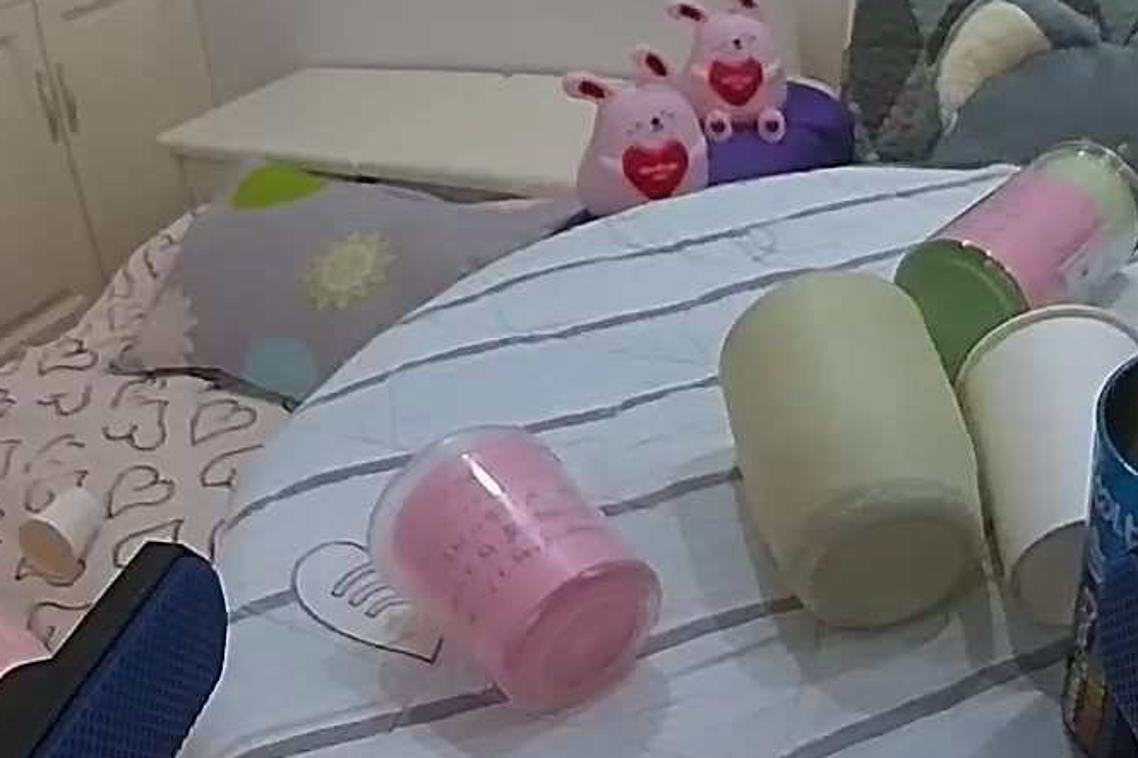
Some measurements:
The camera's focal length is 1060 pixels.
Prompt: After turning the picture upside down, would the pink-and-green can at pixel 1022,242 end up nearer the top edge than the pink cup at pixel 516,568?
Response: no

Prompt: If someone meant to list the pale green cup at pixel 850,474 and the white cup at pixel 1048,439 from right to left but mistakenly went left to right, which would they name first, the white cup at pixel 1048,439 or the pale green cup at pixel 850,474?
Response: the pale green cup

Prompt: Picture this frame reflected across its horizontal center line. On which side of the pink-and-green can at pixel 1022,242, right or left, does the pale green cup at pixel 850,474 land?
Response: left

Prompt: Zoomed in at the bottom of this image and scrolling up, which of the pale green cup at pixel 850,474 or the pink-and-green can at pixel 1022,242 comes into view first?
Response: the pale green cup

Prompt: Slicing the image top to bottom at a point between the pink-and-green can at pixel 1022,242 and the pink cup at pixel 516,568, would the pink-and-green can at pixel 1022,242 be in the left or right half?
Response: right

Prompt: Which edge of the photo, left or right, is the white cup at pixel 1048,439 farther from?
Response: left

